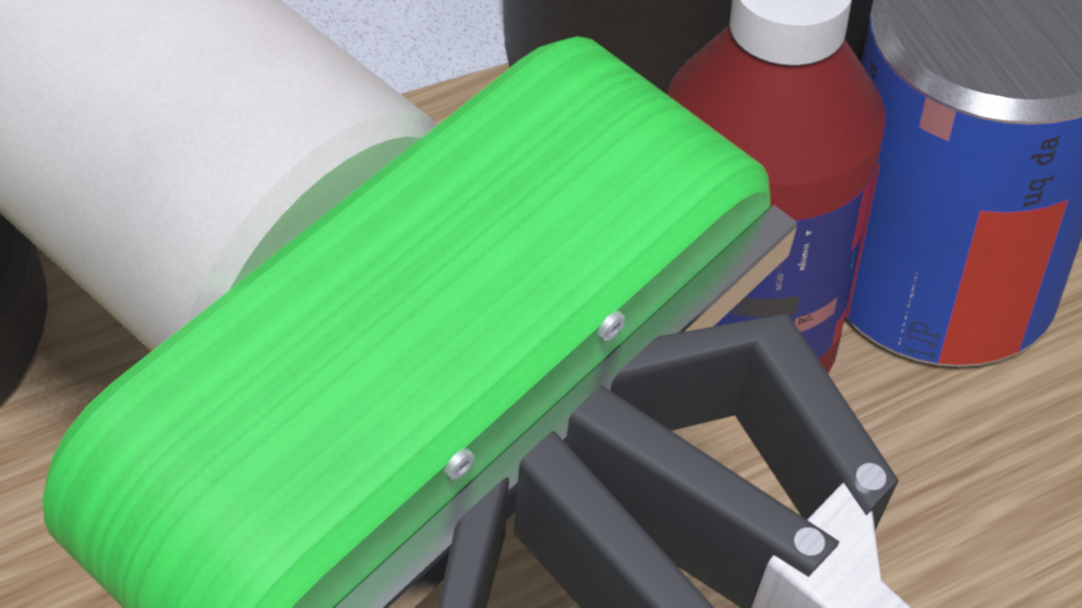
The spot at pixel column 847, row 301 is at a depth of 544 mm.
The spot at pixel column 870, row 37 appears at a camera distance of 509 mm.
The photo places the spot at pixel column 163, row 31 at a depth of 297 mm.
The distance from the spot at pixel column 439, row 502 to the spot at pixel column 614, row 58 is 87 mm.
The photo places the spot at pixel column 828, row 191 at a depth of 487 mm.
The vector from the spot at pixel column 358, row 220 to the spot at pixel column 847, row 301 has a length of 280 mm.
